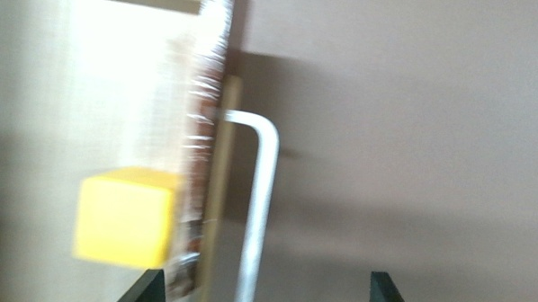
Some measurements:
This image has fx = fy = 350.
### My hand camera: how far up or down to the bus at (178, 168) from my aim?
No bus in view.

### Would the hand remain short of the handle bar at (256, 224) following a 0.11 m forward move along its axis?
No.

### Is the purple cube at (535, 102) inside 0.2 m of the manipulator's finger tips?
No purple cube in view.

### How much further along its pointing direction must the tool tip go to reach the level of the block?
Approx. 0.042 m.

